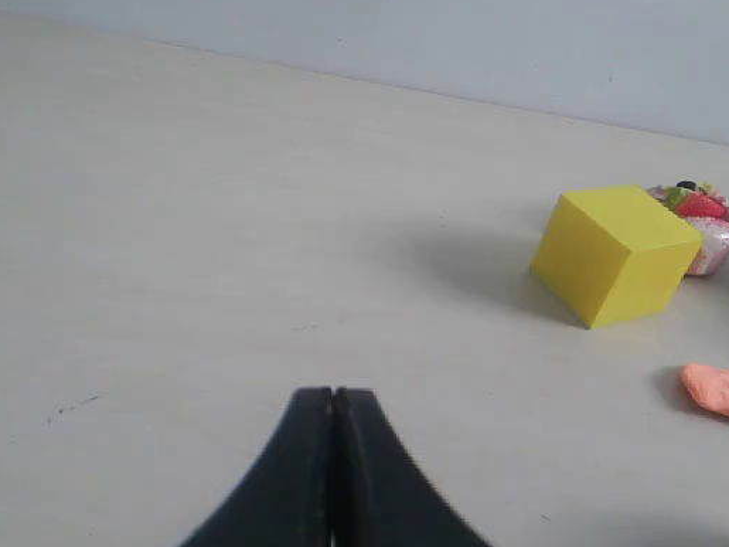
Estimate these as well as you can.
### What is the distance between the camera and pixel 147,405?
12 in

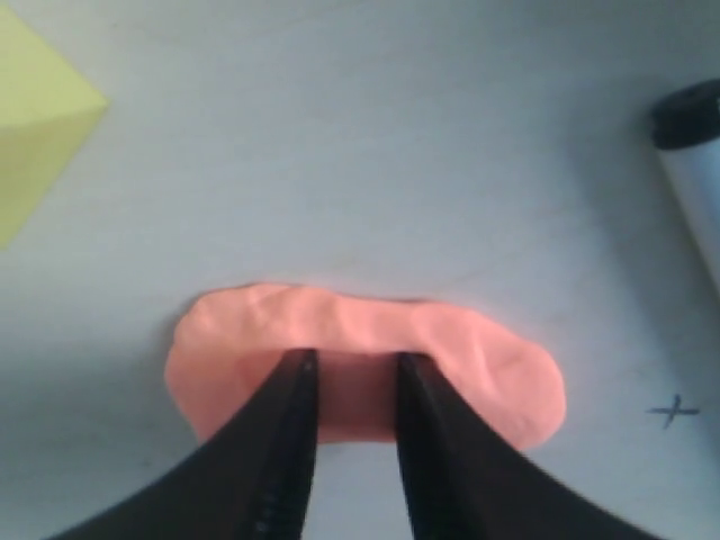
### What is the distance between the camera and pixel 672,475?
5 in

